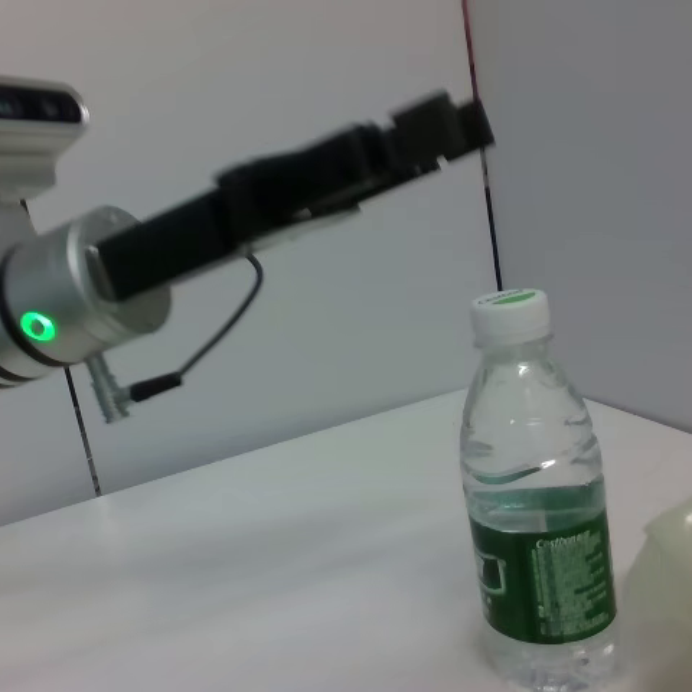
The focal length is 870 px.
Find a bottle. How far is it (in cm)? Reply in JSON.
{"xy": [529, 446], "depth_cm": 37.1}
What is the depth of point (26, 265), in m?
0.33
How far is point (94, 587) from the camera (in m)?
0.59
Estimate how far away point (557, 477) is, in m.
0.37
